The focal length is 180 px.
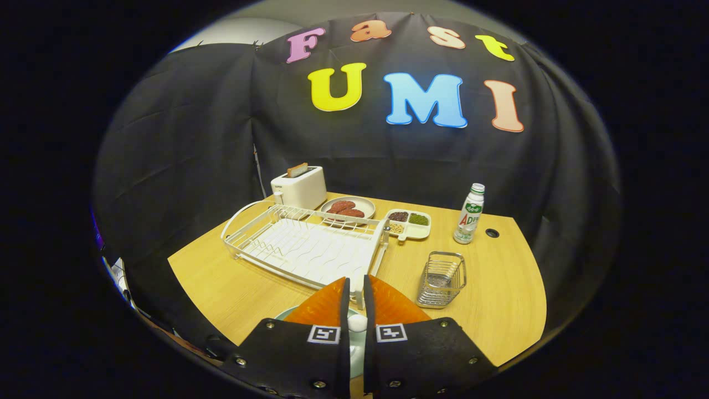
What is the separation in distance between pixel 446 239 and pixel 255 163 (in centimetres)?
109.0

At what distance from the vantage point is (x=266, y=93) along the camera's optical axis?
0.746 meters

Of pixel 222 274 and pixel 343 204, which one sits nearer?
pixel 222 274

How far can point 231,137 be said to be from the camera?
28.45 inches

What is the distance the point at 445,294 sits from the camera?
271 millimetres

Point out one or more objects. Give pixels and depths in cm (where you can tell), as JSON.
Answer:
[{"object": "white wire dish rack", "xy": [304, 244]}, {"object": "white spoon", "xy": [357, 323]}, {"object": "wooden table", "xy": [498, 299]}, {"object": "white toaster", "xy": [299, 187], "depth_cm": 57.3}, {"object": "pale blue-green plate", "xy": [281, 313]}, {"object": "metal wire basket", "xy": [441, 278]}]

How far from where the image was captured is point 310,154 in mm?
871

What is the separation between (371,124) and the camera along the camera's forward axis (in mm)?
716

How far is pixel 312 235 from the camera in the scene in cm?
53.0

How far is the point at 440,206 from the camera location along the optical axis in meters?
0.792

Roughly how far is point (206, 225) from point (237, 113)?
707 millimetres

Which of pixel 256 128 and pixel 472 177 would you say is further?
pixel 256 128

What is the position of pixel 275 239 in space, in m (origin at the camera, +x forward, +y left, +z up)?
(0.510, 0.259, -0.114)

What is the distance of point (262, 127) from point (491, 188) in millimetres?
1259

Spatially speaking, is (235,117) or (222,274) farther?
(235,117)

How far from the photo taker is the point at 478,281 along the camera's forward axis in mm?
327

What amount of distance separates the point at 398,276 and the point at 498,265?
0.290 m

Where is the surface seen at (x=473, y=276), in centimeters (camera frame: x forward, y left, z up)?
(34.5, -27.7, -19.5)
